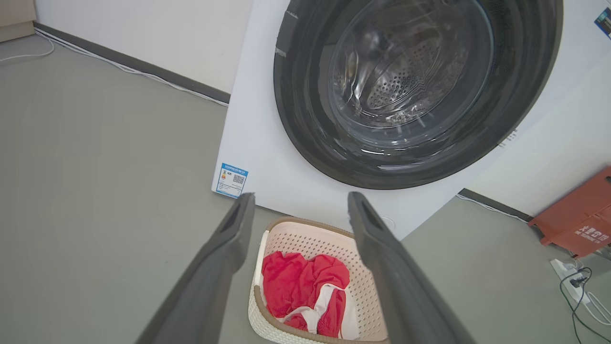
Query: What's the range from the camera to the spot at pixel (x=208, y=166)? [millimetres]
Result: Estimated at 789 millimetres.
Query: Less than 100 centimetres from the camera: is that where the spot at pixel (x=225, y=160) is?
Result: Yes.
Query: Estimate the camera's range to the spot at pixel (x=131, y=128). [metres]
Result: Approximately 0.764 metres.
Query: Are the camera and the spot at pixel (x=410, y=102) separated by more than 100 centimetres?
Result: No.
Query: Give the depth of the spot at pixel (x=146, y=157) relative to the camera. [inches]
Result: Roughly 27.8 inches.
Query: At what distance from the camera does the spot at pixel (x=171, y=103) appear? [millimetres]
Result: I'd estimate 920 millimetres.
